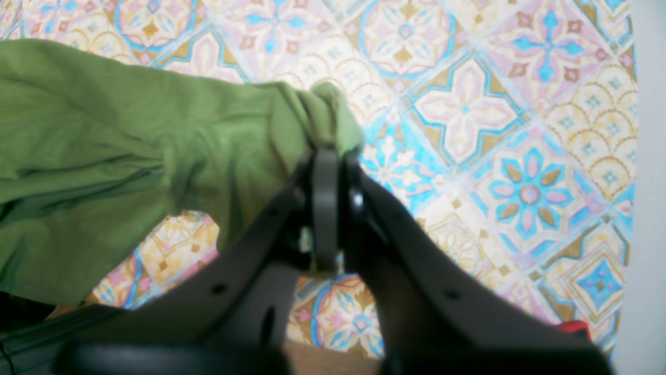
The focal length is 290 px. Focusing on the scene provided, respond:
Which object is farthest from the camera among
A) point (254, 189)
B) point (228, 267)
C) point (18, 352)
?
point (18, 352)

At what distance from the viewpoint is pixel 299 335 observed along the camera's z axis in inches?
9.73

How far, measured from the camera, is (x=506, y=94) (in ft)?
0.817

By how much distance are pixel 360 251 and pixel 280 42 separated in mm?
239

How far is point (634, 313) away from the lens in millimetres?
230

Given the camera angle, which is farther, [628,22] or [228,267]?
[628,22]

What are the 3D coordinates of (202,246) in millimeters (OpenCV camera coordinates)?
(-117, 52, 255)

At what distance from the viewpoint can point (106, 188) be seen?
0.229 m

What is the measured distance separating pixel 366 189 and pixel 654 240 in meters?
0.294

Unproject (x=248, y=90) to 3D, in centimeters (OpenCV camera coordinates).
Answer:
(-6.7, -7.7, 22.6)

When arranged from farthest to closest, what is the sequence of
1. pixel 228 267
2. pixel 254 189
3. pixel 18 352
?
pixel 18 352 → pixel 254 189 → pixel 228 267

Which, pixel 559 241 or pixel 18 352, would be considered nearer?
pixel 559 241

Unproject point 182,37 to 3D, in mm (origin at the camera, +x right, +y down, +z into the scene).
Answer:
(-146, -146, 275)

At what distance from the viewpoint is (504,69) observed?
251mm

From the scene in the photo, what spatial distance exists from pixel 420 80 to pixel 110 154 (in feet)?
0.863

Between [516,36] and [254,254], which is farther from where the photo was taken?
[516,36]

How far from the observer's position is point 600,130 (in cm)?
24.2

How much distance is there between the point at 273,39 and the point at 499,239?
0.270 metres

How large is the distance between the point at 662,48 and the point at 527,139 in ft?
0.475

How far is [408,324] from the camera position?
6.7cm

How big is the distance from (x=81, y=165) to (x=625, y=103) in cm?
45.2

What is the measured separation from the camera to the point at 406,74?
0.256 meters

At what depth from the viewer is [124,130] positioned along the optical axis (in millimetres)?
222
